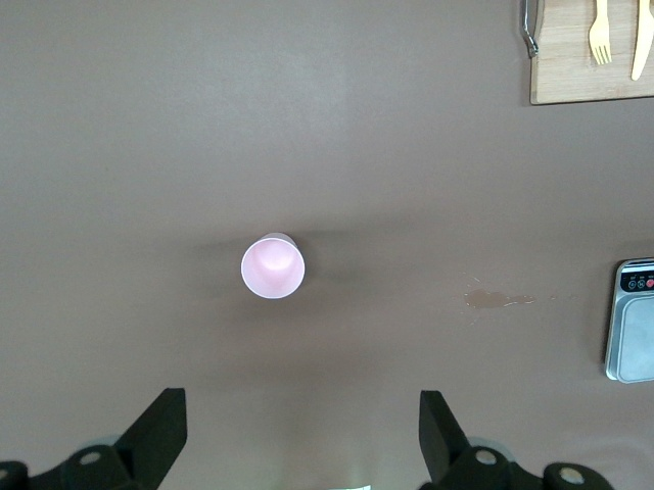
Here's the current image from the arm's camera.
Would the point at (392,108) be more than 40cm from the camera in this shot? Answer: yep
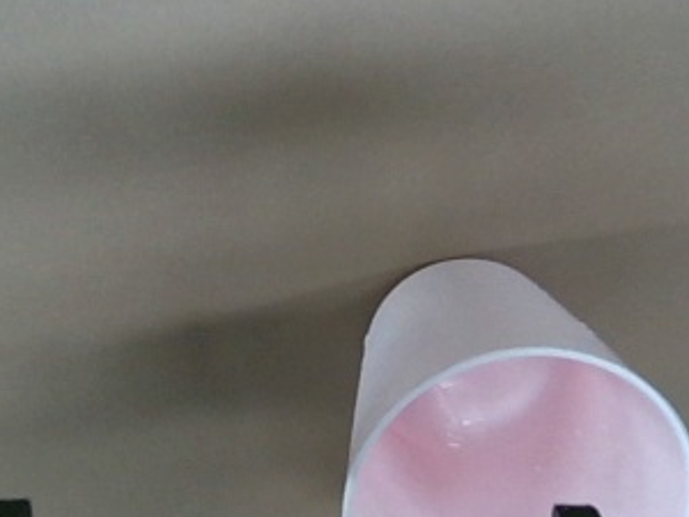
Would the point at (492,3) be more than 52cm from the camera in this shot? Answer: nope
